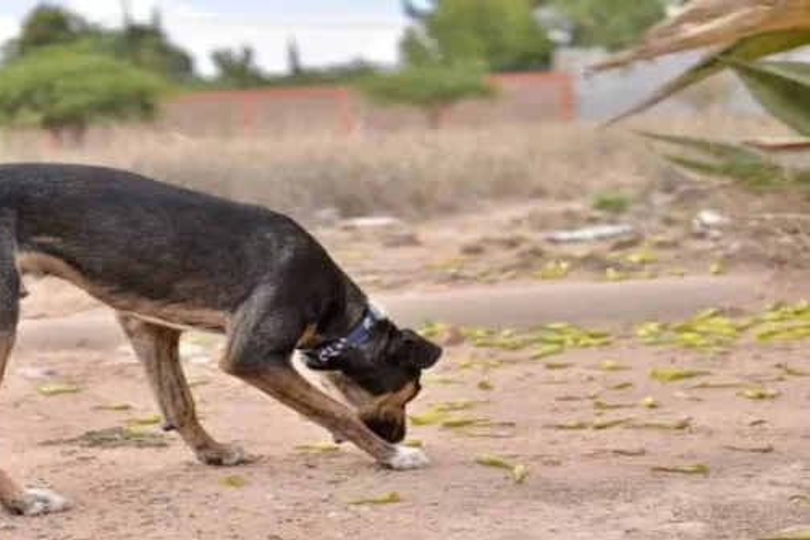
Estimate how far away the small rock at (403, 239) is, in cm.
1233.6
